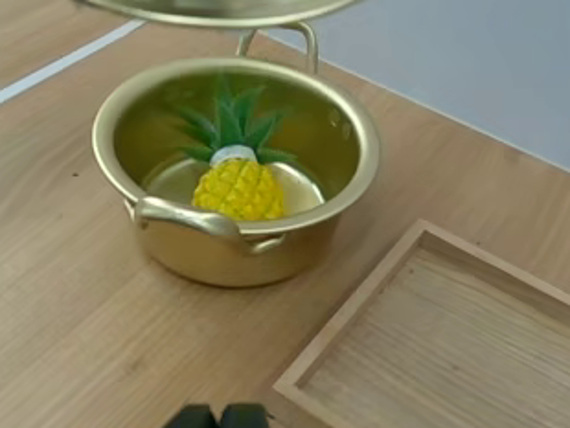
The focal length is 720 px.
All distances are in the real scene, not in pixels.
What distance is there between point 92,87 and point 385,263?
280 millimetres

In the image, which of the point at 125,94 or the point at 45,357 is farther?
the point at 125,94

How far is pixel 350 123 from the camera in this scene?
1.430 ft

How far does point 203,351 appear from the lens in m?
0.39

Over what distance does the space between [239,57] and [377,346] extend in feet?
0.69

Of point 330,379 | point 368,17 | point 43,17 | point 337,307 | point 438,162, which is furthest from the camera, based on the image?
point 43,17

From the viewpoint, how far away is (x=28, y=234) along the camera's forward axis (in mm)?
439

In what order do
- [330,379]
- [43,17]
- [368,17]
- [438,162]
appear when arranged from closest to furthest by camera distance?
[330,379], [438,162], [368,17], [43,17]

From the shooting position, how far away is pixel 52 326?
15.39 inches

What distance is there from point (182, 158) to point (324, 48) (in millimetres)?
190

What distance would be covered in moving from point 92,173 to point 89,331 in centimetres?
13.4

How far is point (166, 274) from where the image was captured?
1.396 feet

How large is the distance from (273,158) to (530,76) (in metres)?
0.20

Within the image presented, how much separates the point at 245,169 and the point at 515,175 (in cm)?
22.4

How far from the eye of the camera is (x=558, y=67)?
497 millimetres

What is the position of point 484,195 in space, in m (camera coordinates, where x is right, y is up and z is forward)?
(0.142, 0.013, 0.505)

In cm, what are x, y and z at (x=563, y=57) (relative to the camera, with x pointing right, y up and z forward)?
(19.3, 10.8, 49.2)

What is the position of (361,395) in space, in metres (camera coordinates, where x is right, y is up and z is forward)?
(0.040, -0.095, 0.365)

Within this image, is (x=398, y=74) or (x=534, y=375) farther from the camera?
(x=398, y=74)

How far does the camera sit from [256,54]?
2.013 feet

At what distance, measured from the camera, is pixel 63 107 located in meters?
0.54

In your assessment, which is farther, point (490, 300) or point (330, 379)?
point (490, 300)

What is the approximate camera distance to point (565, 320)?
41.0 centimetres
